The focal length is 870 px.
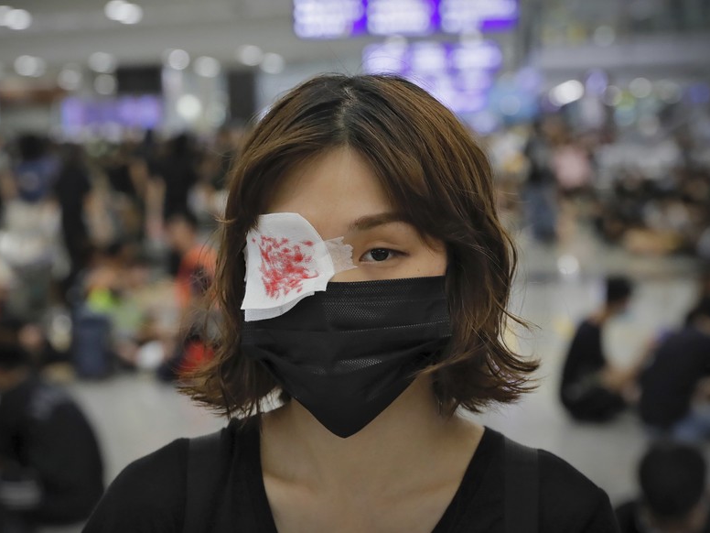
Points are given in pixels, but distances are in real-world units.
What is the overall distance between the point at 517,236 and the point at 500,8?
5.08 meters

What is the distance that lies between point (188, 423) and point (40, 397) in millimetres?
1806

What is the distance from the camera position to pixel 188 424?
5642 millimetres

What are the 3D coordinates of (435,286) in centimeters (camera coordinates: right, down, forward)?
(12, 3, 127)

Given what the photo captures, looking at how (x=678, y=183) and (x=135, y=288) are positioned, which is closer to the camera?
(x=135, y=288)

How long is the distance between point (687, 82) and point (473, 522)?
1959 centimetres

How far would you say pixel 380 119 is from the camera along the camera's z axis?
122 cm

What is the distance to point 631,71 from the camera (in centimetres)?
1866

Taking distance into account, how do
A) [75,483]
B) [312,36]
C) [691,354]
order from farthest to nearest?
[312,36] > [691,354] > [75,483]

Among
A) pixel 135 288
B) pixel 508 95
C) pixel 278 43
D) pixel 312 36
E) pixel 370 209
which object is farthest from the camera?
pixel 508 95

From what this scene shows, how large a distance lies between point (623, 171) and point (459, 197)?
1724 cm

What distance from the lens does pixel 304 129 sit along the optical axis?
1.23 m

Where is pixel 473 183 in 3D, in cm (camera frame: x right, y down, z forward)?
(18, -12, 128)

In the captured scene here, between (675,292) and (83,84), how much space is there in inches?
726

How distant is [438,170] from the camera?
122 centimetres

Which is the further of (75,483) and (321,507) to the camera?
(75,483)

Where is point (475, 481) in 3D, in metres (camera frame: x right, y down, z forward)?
(0.18, 0.32, 1.28)

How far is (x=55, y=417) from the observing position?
3.87m

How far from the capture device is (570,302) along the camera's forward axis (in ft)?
30.0

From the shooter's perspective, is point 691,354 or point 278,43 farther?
point 278,43

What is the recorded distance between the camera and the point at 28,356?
4.26 meters

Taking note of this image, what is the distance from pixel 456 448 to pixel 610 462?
13.2ft

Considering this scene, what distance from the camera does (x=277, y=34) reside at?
34.7 ft
